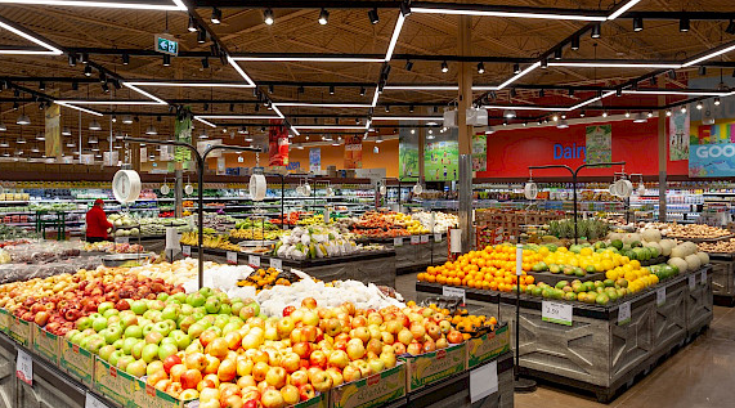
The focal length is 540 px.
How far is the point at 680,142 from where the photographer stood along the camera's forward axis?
14.3 m

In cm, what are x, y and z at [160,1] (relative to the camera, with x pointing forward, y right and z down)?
(624, -239, -234)

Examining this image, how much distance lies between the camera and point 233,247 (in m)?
8.83

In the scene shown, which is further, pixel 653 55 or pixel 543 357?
pixel 653 55

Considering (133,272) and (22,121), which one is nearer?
(133,272)

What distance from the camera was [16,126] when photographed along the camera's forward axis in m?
29.5

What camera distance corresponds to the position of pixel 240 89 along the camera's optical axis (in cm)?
2068

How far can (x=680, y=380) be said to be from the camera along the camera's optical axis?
516 cm

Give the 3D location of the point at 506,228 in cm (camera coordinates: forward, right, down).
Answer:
(1356, 348, 60)

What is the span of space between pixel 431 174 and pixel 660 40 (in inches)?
406

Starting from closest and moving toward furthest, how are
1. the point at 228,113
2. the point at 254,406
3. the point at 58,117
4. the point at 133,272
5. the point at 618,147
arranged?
the point at 254,406, the point at 133,272, the point at 58,117, the point at 228,113, the point at 618,147

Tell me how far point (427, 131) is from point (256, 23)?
468 inches

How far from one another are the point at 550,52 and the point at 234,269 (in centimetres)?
637

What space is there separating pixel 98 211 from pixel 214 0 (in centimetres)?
504

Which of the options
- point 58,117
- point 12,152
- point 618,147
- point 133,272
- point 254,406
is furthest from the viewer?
point 12,152

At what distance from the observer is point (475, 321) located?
3.28m

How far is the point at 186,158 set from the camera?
13198 millimetres

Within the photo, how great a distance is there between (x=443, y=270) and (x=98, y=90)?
1974 centimetres

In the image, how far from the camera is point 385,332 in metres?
2.89

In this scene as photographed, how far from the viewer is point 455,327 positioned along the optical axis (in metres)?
3.19

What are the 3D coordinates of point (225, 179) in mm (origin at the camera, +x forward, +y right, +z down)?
(15850, -4098, -729)

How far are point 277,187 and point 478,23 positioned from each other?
27.1ft

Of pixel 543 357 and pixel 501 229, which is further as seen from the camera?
pixel 501 229
